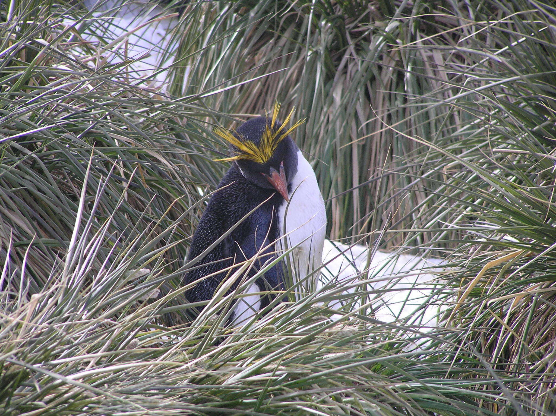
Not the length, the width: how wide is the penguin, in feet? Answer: 0.8 ft.
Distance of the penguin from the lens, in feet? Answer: 5.6 ft.
